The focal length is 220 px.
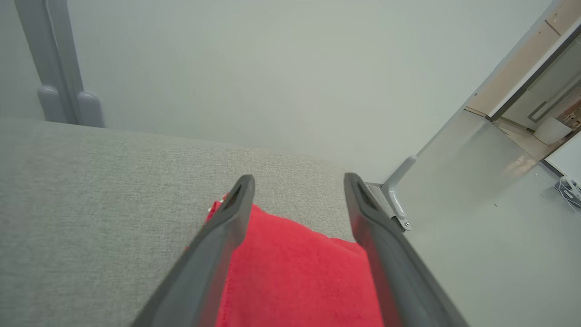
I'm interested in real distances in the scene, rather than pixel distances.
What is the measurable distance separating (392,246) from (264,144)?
0.59 meters

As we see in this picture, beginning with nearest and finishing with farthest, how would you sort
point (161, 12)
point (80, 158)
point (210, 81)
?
1. point (80, 158)
2. point (161, 12)
3. point (210, 81)

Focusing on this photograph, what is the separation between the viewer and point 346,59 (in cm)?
52.4

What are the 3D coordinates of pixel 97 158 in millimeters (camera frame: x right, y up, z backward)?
(-190, 4, -216)

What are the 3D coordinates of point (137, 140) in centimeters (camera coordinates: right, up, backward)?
(-17.6, 2.5, -25.5)

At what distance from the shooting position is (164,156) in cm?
24.9

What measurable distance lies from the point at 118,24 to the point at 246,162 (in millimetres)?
371

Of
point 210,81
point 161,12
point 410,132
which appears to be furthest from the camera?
point 410,132

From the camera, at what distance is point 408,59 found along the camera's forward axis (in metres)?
0.56

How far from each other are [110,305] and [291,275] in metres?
0.12

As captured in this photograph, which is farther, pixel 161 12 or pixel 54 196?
pixel 161 12

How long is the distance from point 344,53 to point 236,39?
24.3 cm

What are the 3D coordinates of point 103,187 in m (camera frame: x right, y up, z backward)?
(-0.166, -0.023, -0.195)

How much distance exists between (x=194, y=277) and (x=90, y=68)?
56.8cm

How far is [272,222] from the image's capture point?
180 millimetres

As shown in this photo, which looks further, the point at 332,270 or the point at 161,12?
the point at 161,12

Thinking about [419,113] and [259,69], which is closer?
[259,69]

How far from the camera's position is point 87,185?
0.627 ft

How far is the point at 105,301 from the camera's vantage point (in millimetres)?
139

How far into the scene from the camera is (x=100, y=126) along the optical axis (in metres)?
0.51

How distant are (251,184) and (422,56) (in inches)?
25.19

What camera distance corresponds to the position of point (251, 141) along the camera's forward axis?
632 millimetres

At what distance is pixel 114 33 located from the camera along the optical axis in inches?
15.75
